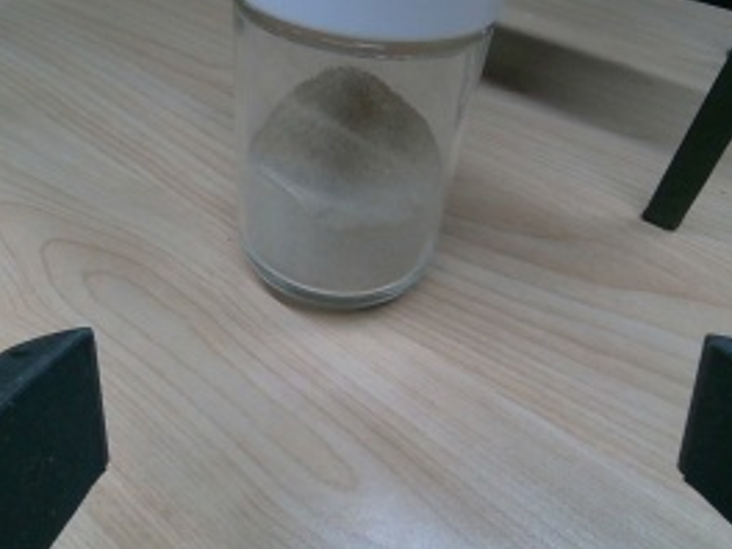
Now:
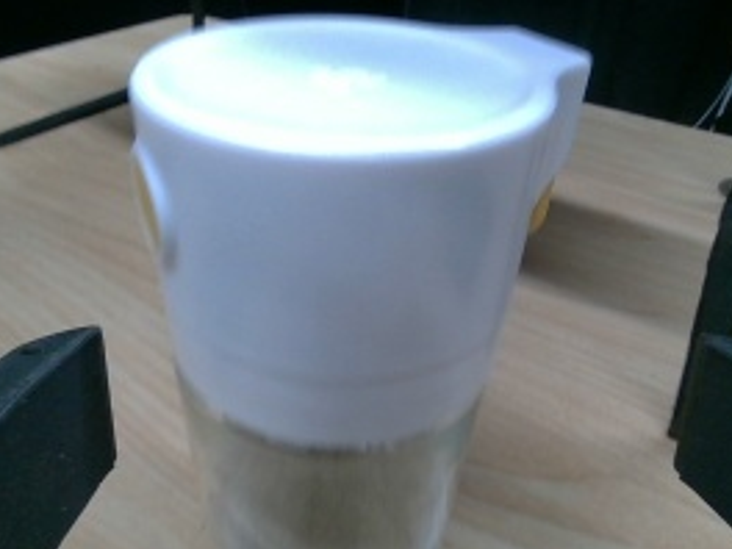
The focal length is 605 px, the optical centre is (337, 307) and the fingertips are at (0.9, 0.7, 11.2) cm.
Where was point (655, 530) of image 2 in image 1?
[619, 276]
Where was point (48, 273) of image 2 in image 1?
[88, 62]
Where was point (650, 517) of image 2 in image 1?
[616, 267]
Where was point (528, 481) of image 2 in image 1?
[514, 235]
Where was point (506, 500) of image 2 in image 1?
[493, 245]
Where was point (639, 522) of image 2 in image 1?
[606, 270]
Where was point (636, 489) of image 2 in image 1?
[607, 249]
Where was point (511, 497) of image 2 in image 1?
[498, 244]
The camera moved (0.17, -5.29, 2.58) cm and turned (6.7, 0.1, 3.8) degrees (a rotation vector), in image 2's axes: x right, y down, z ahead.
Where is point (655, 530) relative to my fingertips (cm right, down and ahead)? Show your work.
In image 1: (619, 276)
Lens distortion: small
Without the rotation = (619, 276) rotated by (-6.7, -0.1, -3.8) degrees = (617, 328)
Parallax in y = 328 - 530 = -202 px
Pixels from centre = 328 - 307 = 21 px
Depth = (focal length × move down - pixels from centre × move ahead) / parallax = (605 × (-5.29) - 21 × 2.58) / (-202) = (-3200.45 - 54.18) / (-202) = -3254.63 / (-202) = 16.1 cm
Right of the camera ≈ 8.6 cm
Down from the camera ≈ 6.0 cm
Offset = (right, down, depth) - fingertips = (8.6, 6.0, 16.1) - (0.9, 0.7, 11.2) = (7.7, 5.3, 4.9) cm
If I closed now, would that point be between the fingertips? no
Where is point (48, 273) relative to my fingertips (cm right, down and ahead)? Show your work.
In image 1: (88, 62)
Lens distortion: small
Without the rotation = (88, 62) rotated by (-6.7, -0.1, -3.8) degrees = (83, 157)
Parallax in y = 157 - 273 = -116 px
Pixels from centre = 157 - 307 = -150 px
Depth = (focal length × move down - pixels from centre × move ahead) / parallax = (605 × (-5.29) - (-150) × 2.58) / (-116) = (-3200.45 - (-387)) / (-116) = -2813.45 / (-116) = 24.3 cm
Right of the camera = (x - centre x) × depth / focal length = (48 - 337) × 24.3 / 605 = -11.6 cm
Down from the camera = (y - centre y) × depth / focal length = (273 - 307) × 24.3 / 605 = -1.4 cm
Offset = (right, down, depth) - fingertips = (-11.6, -1.4, 24.3) - (0.9, 0.7, 11.2) = (-12.5, -2.1, 13.1) cm
If I closed now, would that point be between the fingertips? no
